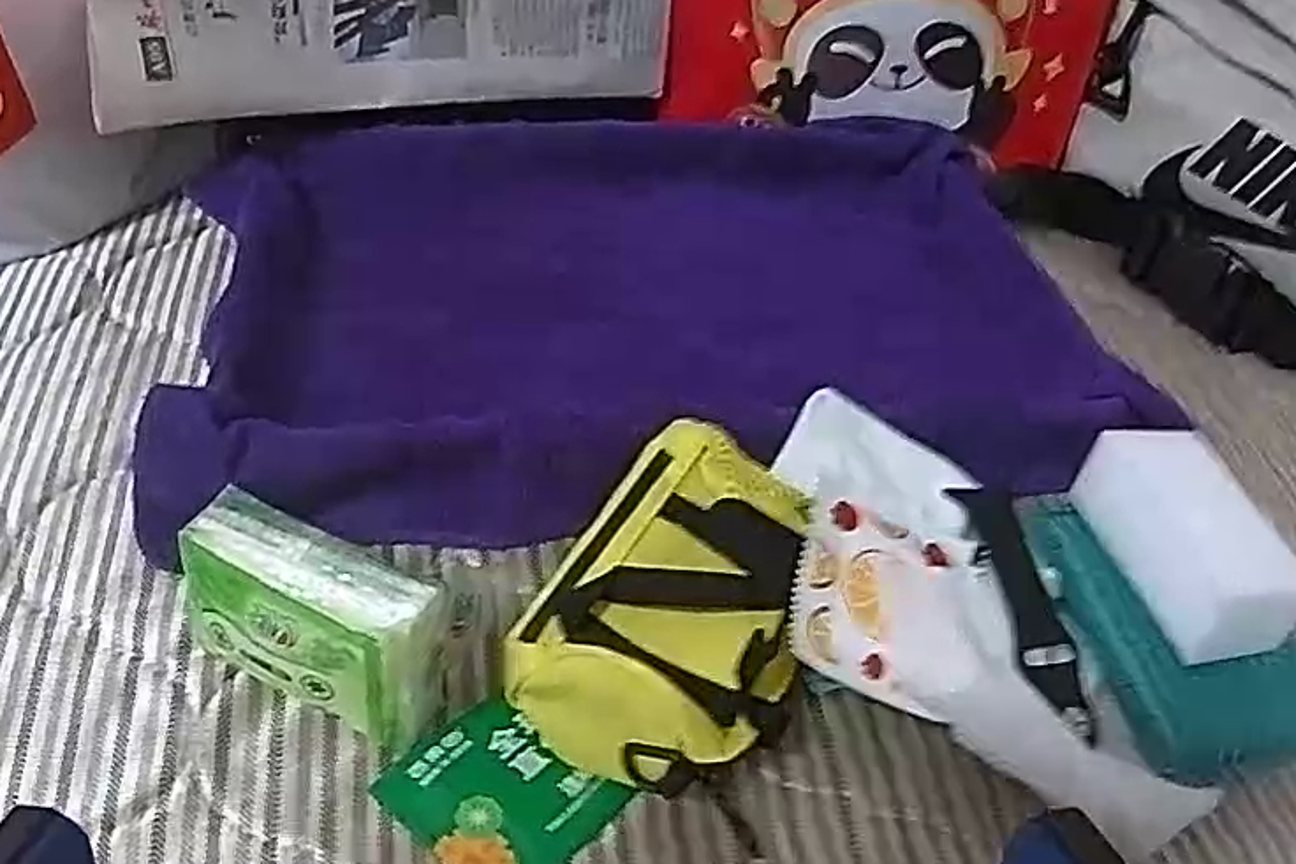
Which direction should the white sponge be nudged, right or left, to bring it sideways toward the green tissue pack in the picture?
Left.

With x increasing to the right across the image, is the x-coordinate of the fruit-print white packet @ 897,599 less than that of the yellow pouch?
No.

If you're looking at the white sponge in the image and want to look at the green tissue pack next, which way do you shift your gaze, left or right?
Left.

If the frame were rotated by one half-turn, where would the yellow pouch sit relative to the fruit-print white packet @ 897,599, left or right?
Right.

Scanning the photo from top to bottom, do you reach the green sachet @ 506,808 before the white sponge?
No.

